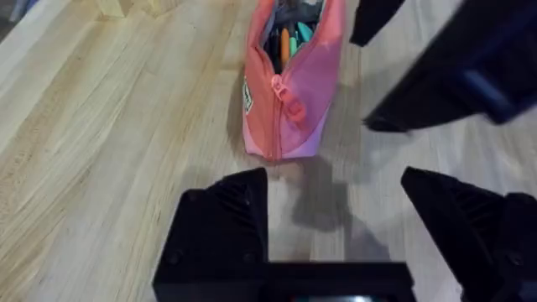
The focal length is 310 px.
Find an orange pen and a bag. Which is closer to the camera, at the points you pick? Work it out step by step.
Orange pen: at (284, 47), depth ≈ 35.1 cm
Bag: at (286, 97), depth ≈ 26.3 cm
Depths: 26.3 < 35.1
Closer: bag
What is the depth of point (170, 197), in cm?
29.9
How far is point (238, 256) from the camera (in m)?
0.123
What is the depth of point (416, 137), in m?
0.362
